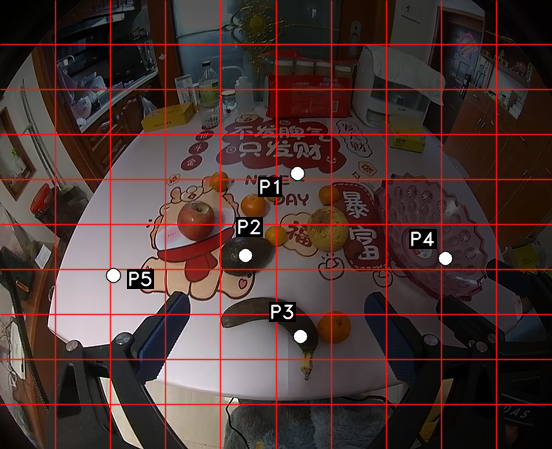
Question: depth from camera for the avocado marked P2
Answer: 28.8 cm

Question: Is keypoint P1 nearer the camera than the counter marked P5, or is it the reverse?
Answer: the counter marked P5

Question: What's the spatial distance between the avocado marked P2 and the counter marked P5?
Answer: 26.5 cm

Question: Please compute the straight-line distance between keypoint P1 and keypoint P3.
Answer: 33.2 cm

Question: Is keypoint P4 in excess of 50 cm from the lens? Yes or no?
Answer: no

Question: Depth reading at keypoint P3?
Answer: 24.6 cm

